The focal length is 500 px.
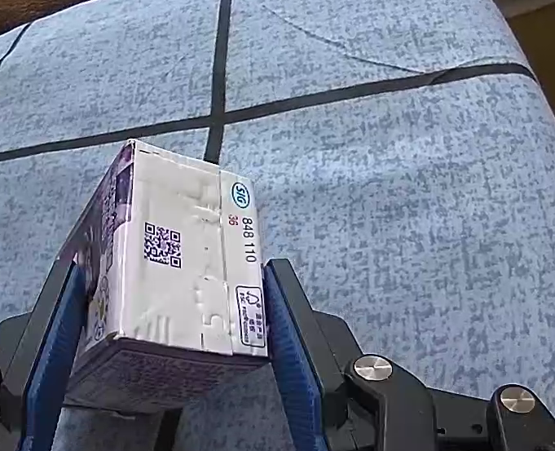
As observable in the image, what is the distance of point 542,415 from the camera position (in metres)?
0.074

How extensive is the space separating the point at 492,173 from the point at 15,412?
0.505 ft

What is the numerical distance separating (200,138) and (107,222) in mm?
100

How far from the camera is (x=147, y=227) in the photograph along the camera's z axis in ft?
0.350

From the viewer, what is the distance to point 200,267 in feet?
0.361

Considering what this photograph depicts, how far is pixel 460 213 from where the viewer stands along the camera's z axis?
0.514ft

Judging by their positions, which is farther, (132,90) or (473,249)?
(132,90)

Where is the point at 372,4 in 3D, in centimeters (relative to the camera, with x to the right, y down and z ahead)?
(4.9, -10.1, 22.0)

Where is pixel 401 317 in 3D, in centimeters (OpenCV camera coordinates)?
(3.7, 2.8, 14.5)

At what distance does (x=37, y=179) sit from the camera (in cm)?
21.6

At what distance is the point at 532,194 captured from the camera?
0.501ft

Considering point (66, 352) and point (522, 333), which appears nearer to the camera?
point (66, 352)

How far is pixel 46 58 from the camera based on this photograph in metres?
0.264

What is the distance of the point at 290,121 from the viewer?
0.196 m

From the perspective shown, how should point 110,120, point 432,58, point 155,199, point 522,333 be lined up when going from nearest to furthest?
1. point 155,199
2. point 522,333
3. point 432,58
4. point 110,120

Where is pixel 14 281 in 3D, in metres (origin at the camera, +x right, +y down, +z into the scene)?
(-0.107, 0.026, 0.187)

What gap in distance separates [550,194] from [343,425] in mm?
116

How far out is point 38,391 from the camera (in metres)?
0.074

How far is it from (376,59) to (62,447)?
18.9 centimetres

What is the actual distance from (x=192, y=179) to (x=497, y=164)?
106 millimetres

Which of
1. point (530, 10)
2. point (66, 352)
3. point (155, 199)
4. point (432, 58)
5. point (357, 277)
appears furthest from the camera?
point (530, 10)

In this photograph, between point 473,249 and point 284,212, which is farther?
point 284,212

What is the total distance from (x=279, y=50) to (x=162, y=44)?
0.067 m
